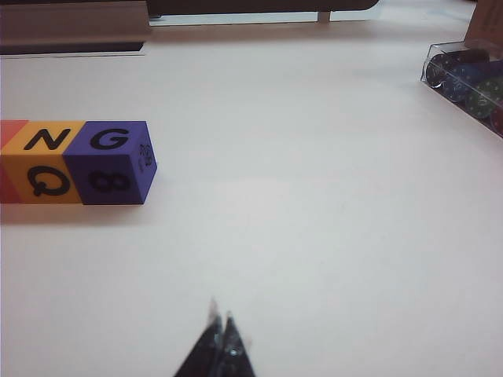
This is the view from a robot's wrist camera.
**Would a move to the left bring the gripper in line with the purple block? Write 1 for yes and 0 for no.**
1

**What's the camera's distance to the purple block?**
27.0 centimeters

